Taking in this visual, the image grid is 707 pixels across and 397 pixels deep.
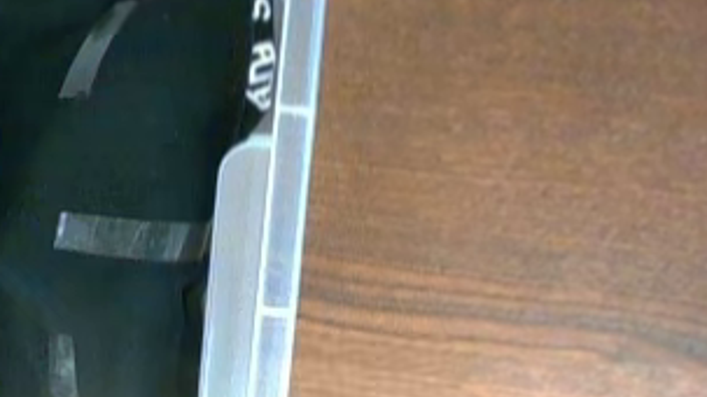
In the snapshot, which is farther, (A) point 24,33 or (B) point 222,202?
(A) point 24,33

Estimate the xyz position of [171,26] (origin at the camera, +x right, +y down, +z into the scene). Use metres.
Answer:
(-0.061, -0.057, 0.248)

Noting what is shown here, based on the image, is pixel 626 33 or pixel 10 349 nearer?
pixel 10 349

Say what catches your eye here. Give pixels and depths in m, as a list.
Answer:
- black bundles (110,209): 0.242 m
- container (246,302): 0.196 m

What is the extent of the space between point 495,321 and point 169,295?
14.8cm

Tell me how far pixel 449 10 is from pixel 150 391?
198mm

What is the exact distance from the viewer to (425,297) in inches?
12.92

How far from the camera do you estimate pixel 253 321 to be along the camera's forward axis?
19.4 centimetres

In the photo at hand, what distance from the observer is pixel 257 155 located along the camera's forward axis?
196 millimetres

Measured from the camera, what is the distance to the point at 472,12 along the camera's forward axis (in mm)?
331

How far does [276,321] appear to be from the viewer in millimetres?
186

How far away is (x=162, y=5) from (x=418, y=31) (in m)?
0.120

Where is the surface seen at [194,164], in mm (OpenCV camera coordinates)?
(-52, -11, 242)

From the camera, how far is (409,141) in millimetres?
329

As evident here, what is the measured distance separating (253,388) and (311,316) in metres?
0.138

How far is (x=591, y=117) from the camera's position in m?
0.332

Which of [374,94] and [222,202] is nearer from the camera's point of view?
[222,202]

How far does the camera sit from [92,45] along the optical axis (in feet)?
0.831
